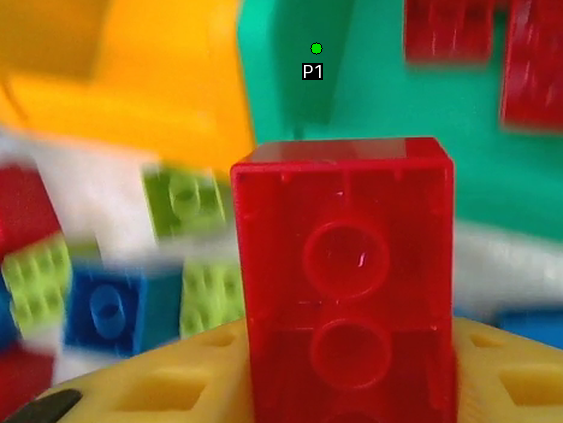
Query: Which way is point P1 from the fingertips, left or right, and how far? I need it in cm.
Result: left: 1.2
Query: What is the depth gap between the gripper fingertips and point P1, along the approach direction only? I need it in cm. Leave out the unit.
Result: 9.8
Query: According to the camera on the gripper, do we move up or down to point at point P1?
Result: up
